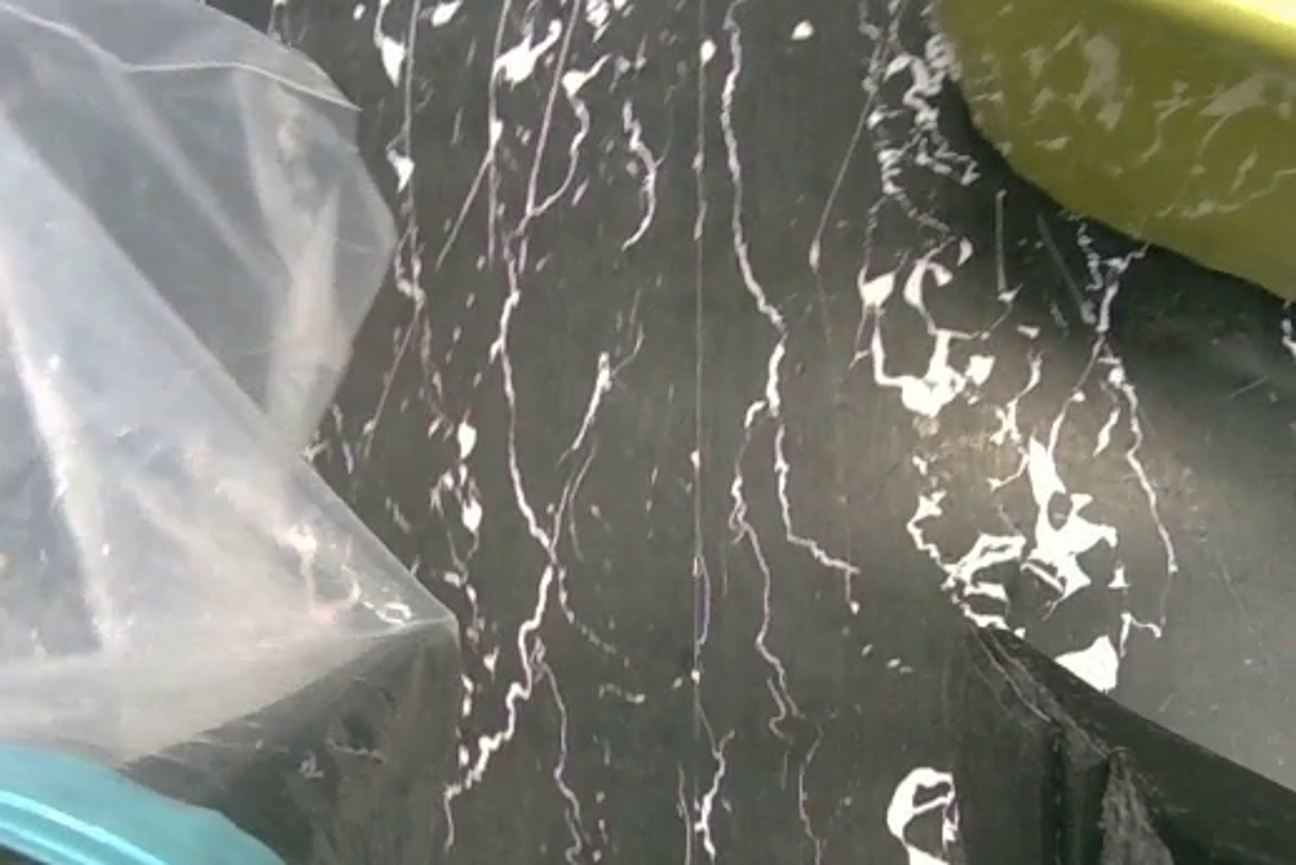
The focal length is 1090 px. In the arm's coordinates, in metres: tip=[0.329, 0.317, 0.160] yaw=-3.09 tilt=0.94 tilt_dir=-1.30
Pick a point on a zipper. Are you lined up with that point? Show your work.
Zipper: at (124, 853)
Where the gripper would land if lowered straight down: (869, 605)
Offset right in the image ≈ -0.011 m
Offset up in the image ≈ -0.006 m
Image right, in the arm's axes = (cos(yaw), sin(yaw)) = (cos(-3.09), sin(-3.09)) = (-0.999, -0.052)
Image up, in the arm's axes = (-sin(yaw), cos(yaw)) = (0.052, -0.999)
Move = offset right × image right + offset up × image up = -0.011 × (-0.999, -0.052) + (-0.006) × (0.052, -0.999) = (0.011, 0.007) m
Target = tip + move = (0.329, 0.317) + (0.011, 0.007) = (0.340, 0.324) m
Length of the move = √(0.011² + 0.007²) = 0.013 m
Lined up (within 0.02 m)? 0.013 < 0.02, so yes
